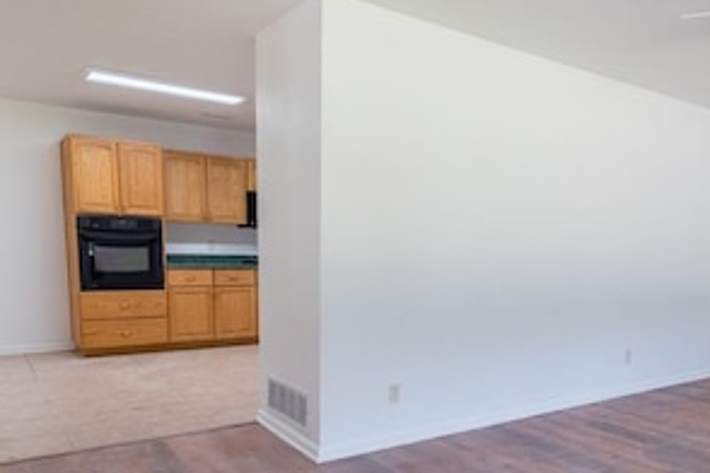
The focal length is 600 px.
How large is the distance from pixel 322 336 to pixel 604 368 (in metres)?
2.67

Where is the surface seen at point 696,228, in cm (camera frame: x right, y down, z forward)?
(327, -8, 533)

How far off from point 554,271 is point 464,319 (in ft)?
3.05

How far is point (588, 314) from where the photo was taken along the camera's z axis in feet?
14.9

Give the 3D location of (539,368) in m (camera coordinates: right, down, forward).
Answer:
(1.42, 1.01, 4.28)

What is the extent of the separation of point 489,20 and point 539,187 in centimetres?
120

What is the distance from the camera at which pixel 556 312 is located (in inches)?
171

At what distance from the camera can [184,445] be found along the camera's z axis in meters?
3.74

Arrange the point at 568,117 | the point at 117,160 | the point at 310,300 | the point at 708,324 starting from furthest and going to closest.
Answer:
the point at 117,160
the point at 708,324
the point at 568,117
the point at 310,300

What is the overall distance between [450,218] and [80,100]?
435 centimetres

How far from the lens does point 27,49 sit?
4.88 metres

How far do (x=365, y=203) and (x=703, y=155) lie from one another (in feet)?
12.3

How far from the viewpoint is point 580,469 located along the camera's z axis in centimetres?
316

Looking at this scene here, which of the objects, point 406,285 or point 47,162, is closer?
point 406,285

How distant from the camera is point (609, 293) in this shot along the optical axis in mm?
4688

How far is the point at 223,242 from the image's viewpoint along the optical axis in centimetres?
794

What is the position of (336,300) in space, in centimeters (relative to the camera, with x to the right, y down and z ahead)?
(-7, 39, 344)

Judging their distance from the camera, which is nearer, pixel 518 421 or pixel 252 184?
pixel 518 421

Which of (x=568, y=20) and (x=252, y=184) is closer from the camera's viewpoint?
(x=568, y=20)

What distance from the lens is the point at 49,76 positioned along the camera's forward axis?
18.5ft

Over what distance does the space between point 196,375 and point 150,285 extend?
1472 mm

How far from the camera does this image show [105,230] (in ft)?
21.4

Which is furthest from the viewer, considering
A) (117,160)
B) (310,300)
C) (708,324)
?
(117,160)
